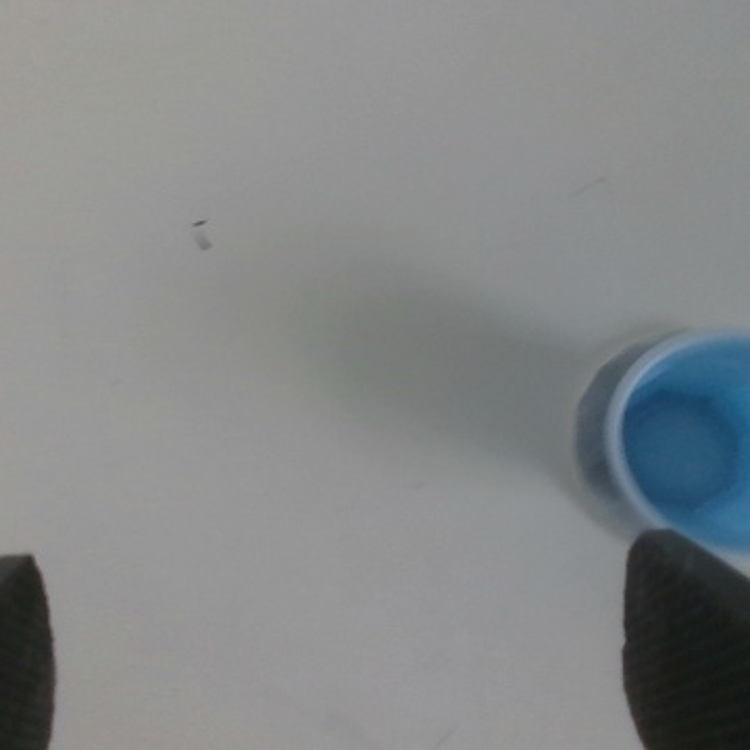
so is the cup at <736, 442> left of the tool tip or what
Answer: no
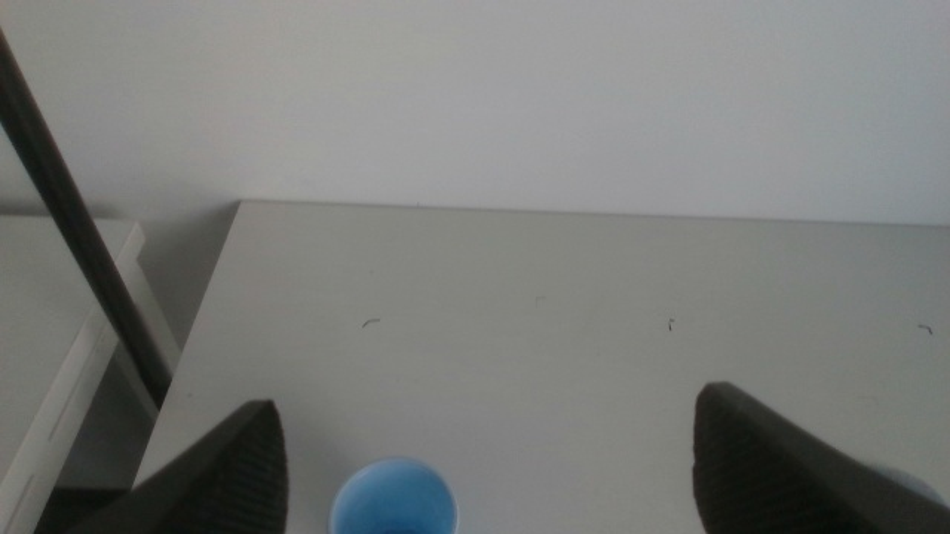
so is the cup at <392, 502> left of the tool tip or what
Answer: yes
